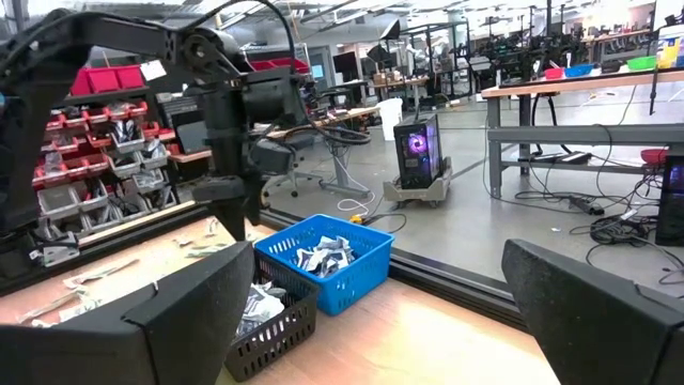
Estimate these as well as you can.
Of the surface at (52, 98) and the surface at (624, 190), which one is farther from the camera? Answer in JSON. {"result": "surface at (624, 190)"}
Of the two, the surface at (67, 202) and the surface at (96, 16), which one is farther back? Answer in JSON. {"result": "surface at (67, 202)"}
Report the depth value at the surface at (457, 116). Use m. Answer in JSON. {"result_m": 4.59}
Quick one: how much further out is the surface at (607, 126) than the surface at (52, 239) in m? Answer in JSON. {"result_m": 1.26}
